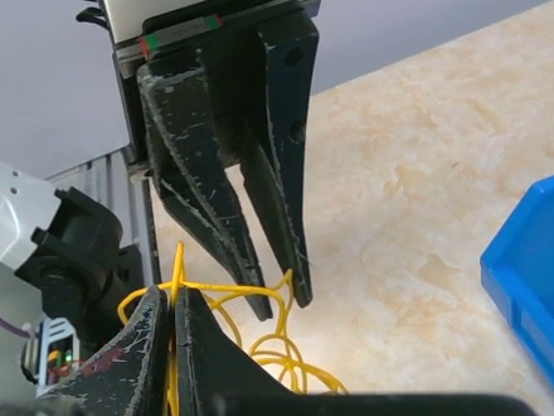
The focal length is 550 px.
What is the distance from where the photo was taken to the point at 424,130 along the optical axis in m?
0.62

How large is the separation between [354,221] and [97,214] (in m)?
0.25

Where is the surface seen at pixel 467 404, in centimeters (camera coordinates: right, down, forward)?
(1.2, 1.2, 3.6)

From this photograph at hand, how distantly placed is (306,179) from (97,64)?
1.015 feet

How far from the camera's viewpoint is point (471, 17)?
0.77m

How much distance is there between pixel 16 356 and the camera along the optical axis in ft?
1.72

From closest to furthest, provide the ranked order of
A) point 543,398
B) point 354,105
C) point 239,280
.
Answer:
1. point 239,280
2. point 543,398
3. point 354,105

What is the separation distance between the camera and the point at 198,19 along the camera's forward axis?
7.61 inches

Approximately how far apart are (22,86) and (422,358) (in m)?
0.56

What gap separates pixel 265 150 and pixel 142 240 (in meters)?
0.41

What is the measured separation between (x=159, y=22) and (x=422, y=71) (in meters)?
0.56

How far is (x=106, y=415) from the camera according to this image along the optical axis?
6.3cm

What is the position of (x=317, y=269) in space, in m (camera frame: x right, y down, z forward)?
(0.036, 0.057, 0.519)

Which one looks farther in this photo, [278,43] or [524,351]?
[524,351]

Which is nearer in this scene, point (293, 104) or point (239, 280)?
point (293, 104)

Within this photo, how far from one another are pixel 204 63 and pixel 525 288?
0.29 meters

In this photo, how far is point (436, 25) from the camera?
0.77 metres

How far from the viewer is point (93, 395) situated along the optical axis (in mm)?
72

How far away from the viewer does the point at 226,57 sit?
0.664 ft

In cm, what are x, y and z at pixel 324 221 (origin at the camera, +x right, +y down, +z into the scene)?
(4.5, 1.3, 56.1)

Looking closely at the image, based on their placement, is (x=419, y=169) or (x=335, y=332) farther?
(x=419, y=169)

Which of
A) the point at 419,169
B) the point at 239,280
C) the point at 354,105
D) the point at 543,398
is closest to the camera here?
the point at 239,280

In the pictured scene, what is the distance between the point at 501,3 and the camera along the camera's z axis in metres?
0.77
